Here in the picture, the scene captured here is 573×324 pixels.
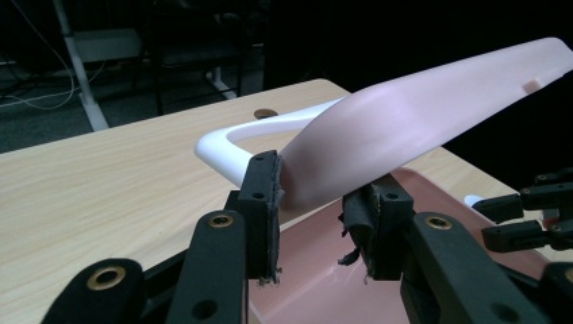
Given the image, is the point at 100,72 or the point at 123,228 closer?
the point at 123,228

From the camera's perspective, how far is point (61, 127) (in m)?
1.434

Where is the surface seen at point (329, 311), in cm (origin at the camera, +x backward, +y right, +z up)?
(-30.8, 4.5, -15.7)

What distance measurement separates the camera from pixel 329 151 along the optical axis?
0.284 feet

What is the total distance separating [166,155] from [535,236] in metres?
0.452

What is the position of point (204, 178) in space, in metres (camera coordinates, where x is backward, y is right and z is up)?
(-0.431, -0.120, -0.025)

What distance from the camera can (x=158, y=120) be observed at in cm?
52.8

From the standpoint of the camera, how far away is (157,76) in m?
1.260

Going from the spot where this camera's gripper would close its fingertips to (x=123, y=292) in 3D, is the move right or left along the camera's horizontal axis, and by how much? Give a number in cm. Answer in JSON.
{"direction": "left", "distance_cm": 3.9}

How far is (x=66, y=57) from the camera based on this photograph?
5.519 ft

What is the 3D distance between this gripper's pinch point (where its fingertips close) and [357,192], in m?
0.025

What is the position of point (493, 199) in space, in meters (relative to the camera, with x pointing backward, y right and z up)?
(-0.279, 0.198, -0.036)

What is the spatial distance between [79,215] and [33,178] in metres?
0.101

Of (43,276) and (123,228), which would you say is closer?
(43,276)

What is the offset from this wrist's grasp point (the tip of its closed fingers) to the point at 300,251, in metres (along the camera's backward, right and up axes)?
(-0.178, 0.004, -0.082)

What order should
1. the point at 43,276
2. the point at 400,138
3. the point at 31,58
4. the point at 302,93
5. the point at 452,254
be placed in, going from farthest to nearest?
the point at 31,58
the point at 302,93
the point at 43,276
the point at 400,138
the point at 452,254

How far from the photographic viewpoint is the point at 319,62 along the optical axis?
1.357 meters

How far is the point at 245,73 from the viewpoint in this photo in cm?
216.9

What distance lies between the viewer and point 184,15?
3.946 ft

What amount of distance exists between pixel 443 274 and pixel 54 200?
449mm

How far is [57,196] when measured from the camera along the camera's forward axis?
1.220 ft

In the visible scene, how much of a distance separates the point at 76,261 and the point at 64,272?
1.4cm

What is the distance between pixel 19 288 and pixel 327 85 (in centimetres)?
66.2

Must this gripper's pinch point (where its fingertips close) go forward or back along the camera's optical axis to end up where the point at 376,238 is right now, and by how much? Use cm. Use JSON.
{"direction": "back", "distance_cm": 3.5}

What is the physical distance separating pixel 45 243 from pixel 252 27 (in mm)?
1819

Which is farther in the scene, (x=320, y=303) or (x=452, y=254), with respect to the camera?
(x=320, y=303)

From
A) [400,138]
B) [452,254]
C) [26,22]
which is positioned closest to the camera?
[452,254]
